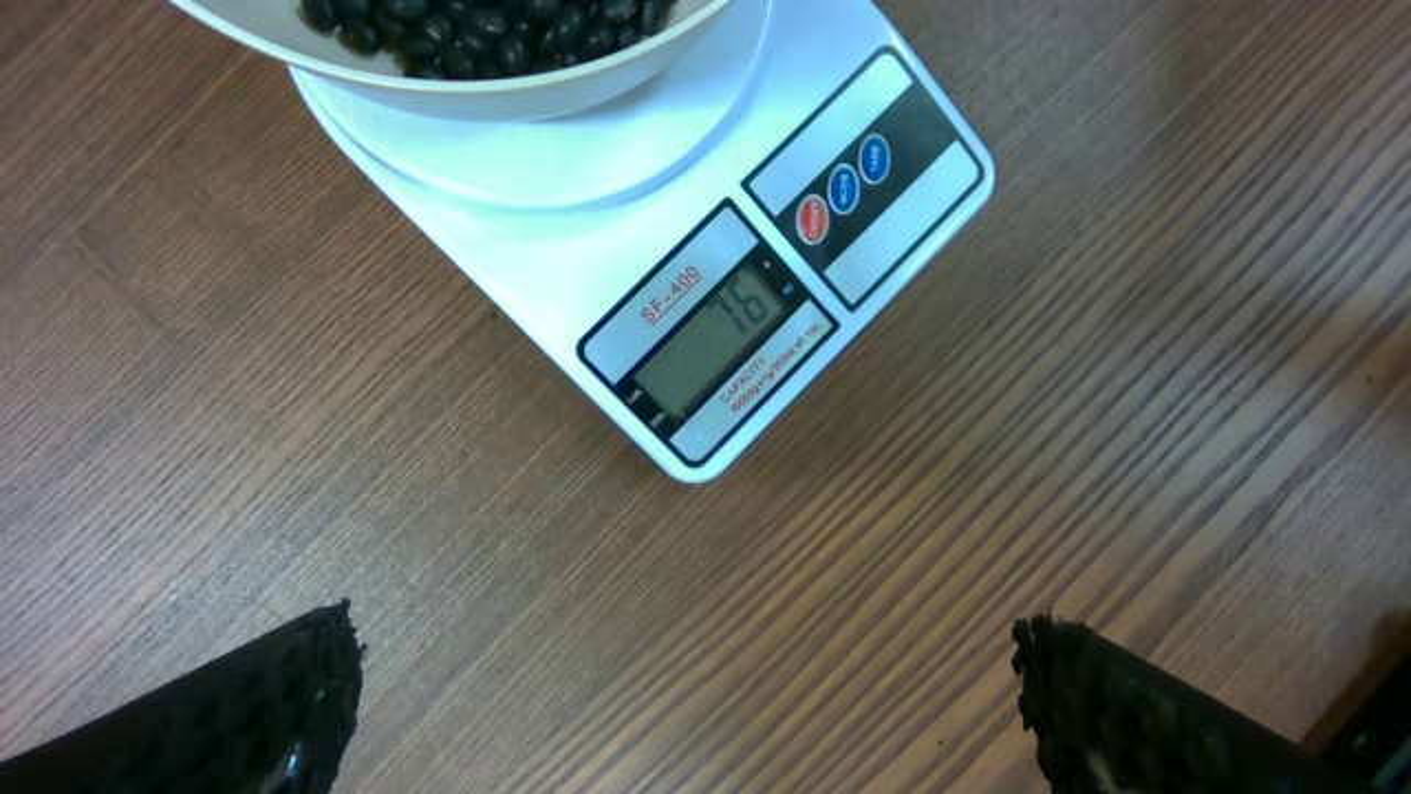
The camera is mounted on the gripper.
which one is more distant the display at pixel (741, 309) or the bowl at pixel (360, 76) The display.
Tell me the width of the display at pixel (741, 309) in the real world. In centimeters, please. 1.9 cm.
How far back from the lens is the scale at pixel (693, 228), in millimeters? 221 mm.
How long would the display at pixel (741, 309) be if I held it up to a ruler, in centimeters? 5.0 cm.
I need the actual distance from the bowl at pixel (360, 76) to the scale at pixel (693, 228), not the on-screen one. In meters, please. 0.109 m.
